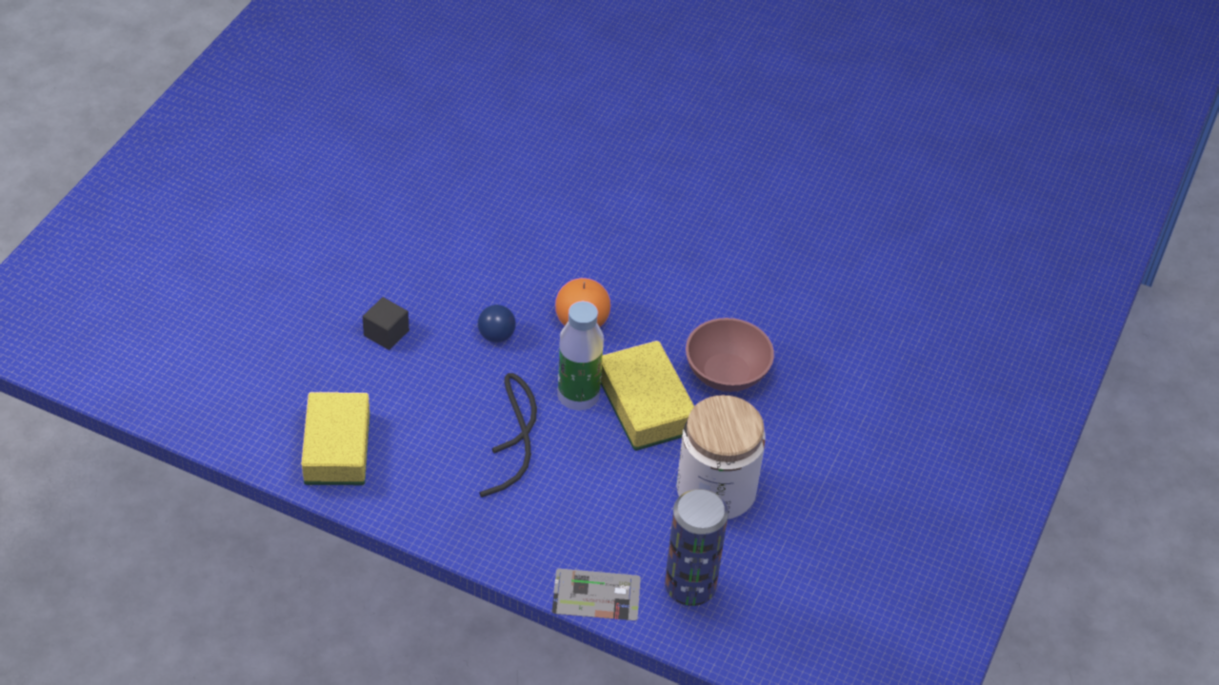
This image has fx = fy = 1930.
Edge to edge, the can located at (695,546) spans 5cm.
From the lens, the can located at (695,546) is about 186cm away.
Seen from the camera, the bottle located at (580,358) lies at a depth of 204cm.
